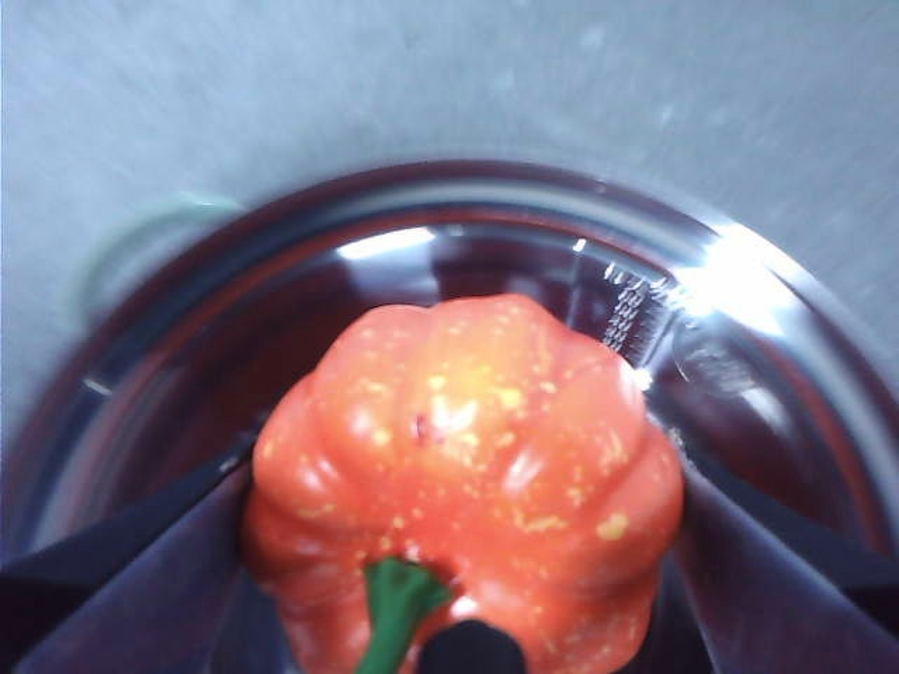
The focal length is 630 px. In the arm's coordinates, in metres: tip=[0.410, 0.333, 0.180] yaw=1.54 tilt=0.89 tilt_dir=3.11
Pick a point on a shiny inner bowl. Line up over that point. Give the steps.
Shiny inner bowl: at (759, 379)
Spot straight below the gripper: (460, 457)
Offset right in the image ≈ 0.088 m
Offset up in the image ≈ 0.038 m
Image right, in the arm's axes = (cos(yaw), sin(yaw)) = (cos(1.54), sin(1.54)) = (0.031, 1.000)
Image up, in the arm's axes = (-sin(yaw), cos(yaw)) = (-1.000, 0.031)
Move = offset right × image right + offset up × image up = 0.088 × (0.031, 1.000) + 0.038 × (-1.000, 0.031) = (-0.035, 0.089) m
Goal = tip + move = (0.410, 0.333) + (-0.035, 0.089) = (0.375, 0.422) m
Length of the move = √((-0.035)² + 0.089²) = 0.096 m
Lined up to begin with (within 0.02 m)? 0.096 ≥ 0.02, so no
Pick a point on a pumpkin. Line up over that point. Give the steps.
Pumpkin: at (471, 476)
Spot straight below the gripper: (460, 457)
Offset right in the image ≈ 0.001 m
Offset up in the image ≈ -0.016 m
Image right, in the arm's axes = (cos(yaw), sin(yaw)) = (cos(1.54), sin(1.54)) = (0.031, 1.000)
Image up, in the arm's axes = (-sin(yaw), cos(yaw)) = (-1.000, 0.031)
Move = offset right × image right + offset up × image up = 0.001 × (0.031, 1.000) + (-0.016) × (-1.000, 0.031) = (0.016, 0.001) m
Goal = tip + move = (0.410, 0.333) + (0.016, 0.001) = (0.426, 0.334) m
Length of the move = √(0.016² + 0.001²) = 0.016 m
Lined up to begin with (within 0.02 m)? 0.016 < 0.02, so yes
